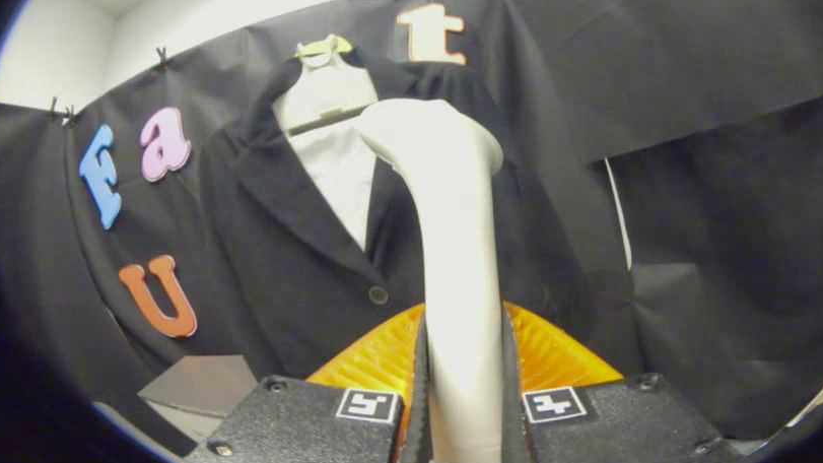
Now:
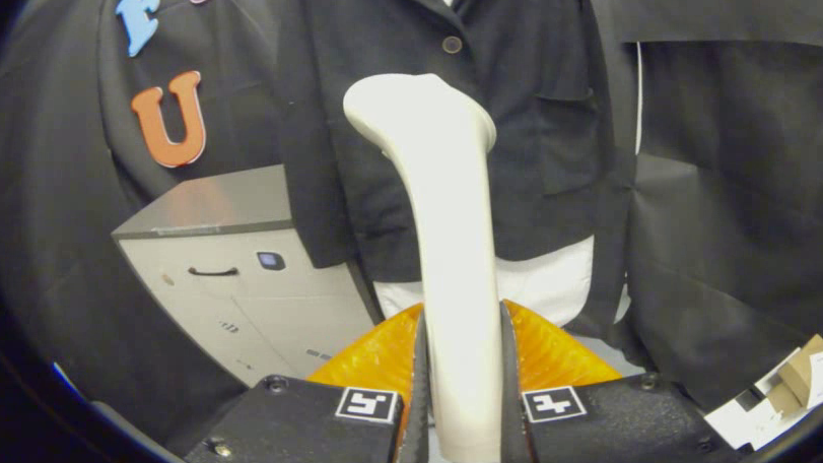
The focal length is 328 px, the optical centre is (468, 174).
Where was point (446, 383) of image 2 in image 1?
moved
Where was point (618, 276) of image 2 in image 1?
hidden
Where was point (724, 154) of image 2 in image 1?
[720, 251]
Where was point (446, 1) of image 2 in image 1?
[359, 244]
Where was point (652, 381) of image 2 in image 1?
on the gripper
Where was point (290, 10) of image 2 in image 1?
[213, 259]
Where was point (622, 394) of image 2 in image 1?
on the gripper
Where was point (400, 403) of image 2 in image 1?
on the gripper
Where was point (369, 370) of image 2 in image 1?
on the gripper
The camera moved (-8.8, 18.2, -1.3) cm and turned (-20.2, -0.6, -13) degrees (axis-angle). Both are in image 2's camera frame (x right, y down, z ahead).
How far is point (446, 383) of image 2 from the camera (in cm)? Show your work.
In image 1: it moved, so can't triangulate
Depth by eye ≈ 9.2 cm
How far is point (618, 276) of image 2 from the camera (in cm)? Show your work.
In image 1: hidden, so can't triangulate
Depth by eye ≈ 106.3 cm
